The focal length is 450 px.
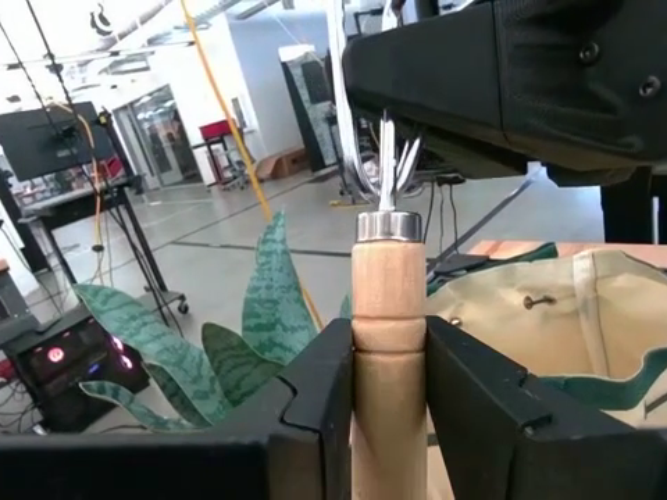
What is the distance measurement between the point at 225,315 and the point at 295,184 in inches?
137.95

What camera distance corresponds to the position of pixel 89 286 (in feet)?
0.839

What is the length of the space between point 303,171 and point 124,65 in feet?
8.815

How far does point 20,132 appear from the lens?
2489 mm

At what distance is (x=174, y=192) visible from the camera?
6.538 metres

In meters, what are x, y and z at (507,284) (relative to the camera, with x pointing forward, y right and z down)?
(0.348, 0.136, 0.027)

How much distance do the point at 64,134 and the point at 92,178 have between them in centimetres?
28.4

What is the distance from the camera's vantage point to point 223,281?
140.28 inches

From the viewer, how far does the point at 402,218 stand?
100mm

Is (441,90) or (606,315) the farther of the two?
(606,315)

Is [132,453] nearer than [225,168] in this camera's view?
Yes

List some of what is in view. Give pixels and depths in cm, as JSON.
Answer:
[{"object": "hand rake", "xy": [388, 300], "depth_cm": 9.5}]

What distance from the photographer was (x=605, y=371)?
0.342 metres

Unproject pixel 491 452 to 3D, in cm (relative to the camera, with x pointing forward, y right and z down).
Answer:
(6.6, 2.4, 3.0)

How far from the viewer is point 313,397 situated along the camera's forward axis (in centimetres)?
6.7

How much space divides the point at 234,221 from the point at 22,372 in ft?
10.849

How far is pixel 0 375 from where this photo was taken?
228.1cm
